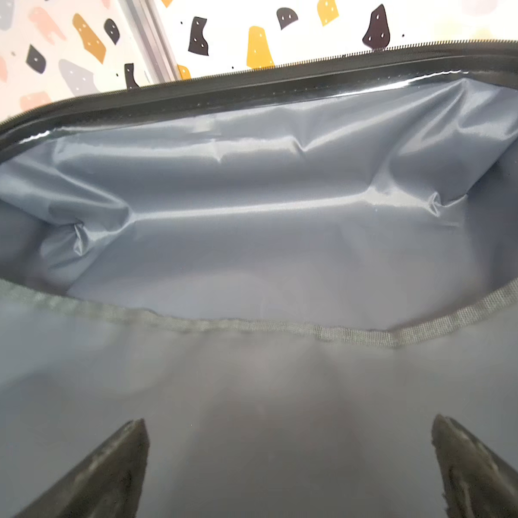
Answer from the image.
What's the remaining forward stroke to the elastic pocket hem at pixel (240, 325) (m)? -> 0.112
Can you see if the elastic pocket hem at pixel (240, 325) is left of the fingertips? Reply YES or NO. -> YES.
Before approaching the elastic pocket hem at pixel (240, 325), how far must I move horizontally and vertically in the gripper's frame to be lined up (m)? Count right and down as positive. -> (-0.038, 0.045)
